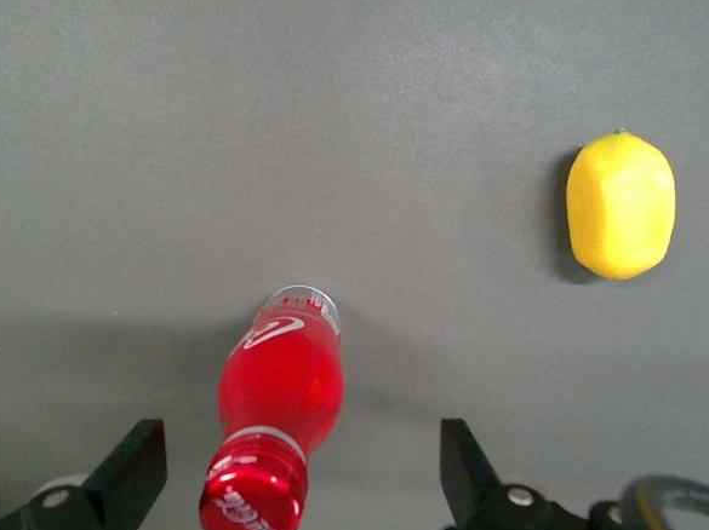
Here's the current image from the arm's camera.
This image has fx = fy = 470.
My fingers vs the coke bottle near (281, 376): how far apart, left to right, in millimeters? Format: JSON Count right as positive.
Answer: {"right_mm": -6}
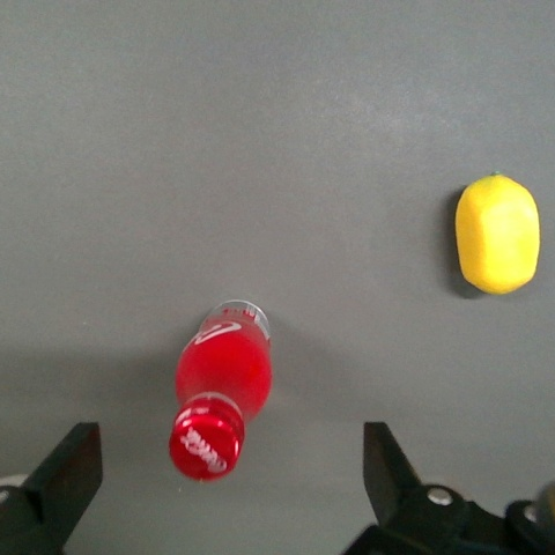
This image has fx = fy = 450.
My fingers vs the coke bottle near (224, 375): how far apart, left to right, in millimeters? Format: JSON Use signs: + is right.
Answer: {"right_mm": -4}
